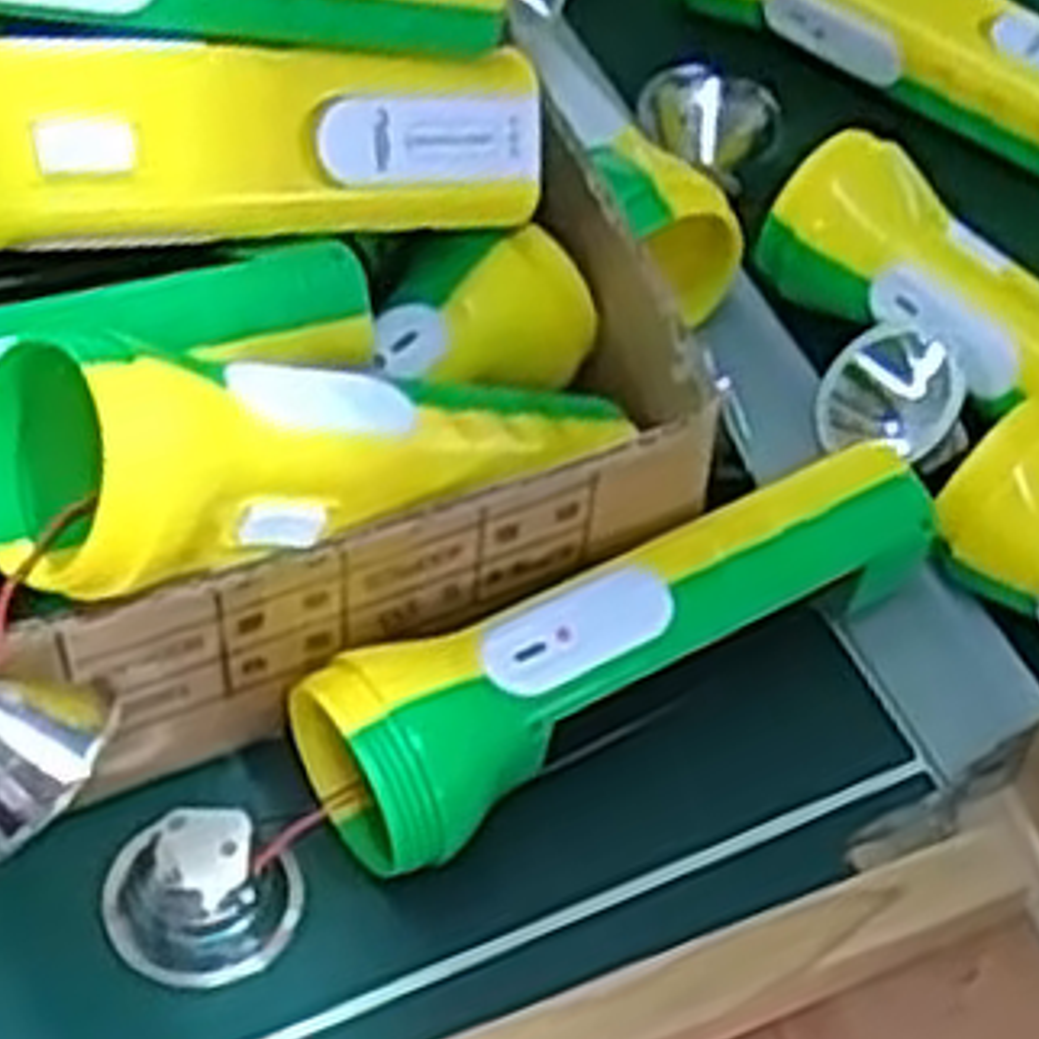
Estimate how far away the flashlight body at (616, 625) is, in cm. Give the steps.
Edge pixels: (314, 796), (926, 491)
Actual span ≈ 16.5 cm
Apparent span = √((926 - 314)² + (796 - 491)²) = 684 px
Focal length ≈ 1980 px
Depth = focal length · actual span / apparent span = 1980 · 16.5 / 684 = 47.8 cm
